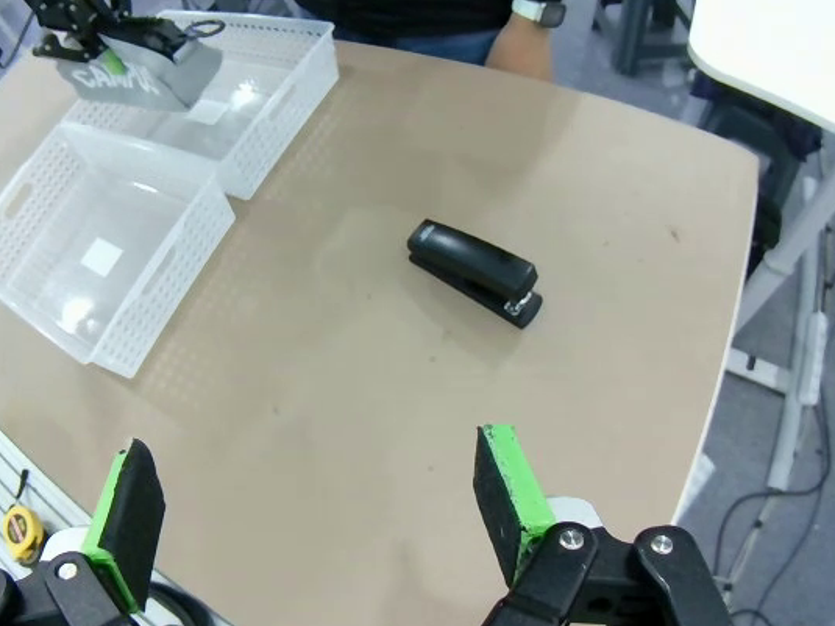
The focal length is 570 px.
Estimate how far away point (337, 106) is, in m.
0.60
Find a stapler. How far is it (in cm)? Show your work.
Position in the image: (475, 272)
Edges: (415, 229), (541, 305)
Span in the image = √((541 − 415)² + (305 − 229)²) = 147 px
Physical span ≈ 11.9 cm
Distance from the camera = focal length × physical span ÷ span in the image = 570 × 11.9 ÷ 147 = 46.1 cm
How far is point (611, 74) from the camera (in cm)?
170.6
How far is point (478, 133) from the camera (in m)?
0.54
